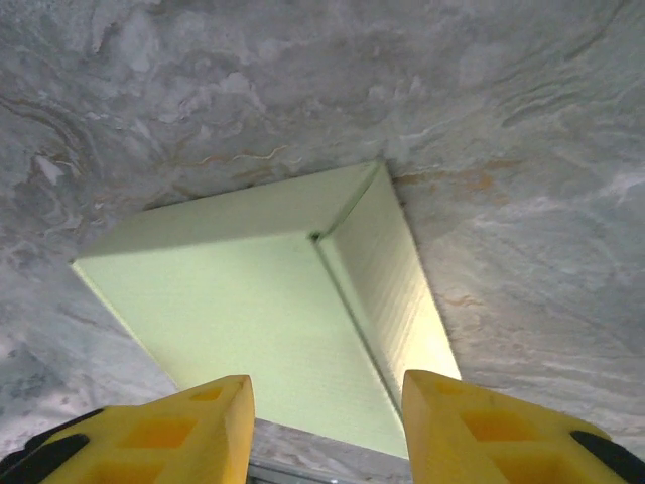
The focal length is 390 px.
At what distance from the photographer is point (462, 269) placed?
134 millimetres

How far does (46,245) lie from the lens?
0.307 meters

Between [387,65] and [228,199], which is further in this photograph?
[228,199]

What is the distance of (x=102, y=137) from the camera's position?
18.7 centimetres

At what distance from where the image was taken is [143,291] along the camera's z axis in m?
0.164

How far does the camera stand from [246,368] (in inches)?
6.46

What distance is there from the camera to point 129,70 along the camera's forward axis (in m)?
0.152

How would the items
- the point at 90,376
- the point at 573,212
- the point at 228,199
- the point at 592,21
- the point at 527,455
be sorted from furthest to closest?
the point at 90,376 → the point at 228,199 → the point at 573,212 → the point at 592,21 → the point at 527,455

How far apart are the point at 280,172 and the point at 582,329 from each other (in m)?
0.115

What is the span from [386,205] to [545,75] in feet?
0.173

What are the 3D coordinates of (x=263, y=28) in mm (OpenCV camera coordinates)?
(-18, -64, 116)

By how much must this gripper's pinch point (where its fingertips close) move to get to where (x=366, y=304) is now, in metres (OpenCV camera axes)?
(0.011, -0.018, 0.017)

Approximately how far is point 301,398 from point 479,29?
138 millimetres

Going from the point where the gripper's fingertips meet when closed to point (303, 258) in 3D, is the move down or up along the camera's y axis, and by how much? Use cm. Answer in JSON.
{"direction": "up", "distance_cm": 3.1}

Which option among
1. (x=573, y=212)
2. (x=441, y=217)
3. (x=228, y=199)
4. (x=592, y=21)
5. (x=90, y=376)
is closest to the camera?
(x=592, y=21)

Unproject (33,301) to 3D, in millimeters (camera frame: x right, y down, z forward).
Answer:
(-320, 66, 429)

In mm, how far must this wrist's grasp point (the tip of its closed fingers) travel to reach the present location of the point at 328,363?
38

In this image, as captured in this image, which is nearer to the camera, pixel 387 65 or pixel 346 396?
pixel 387 65

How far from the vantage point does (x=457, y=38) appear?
9.5 centimetres

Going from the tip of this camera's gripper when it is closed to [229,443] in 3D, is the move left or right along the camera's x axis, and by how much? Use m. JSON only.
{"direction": "left", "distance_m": 0.019}

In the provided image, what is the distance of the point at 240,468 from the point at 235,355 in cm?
8.0

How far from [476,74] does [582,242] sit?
2.18 inches

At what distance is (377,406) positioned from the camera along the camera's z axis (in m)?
0.133

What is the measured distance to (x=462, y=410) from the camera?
71 millimetres

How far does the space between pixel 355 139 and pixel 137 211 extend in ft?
0.467

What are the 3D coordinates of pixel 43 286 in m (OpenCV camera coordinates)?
(-0.271, 0.043, 0.377)
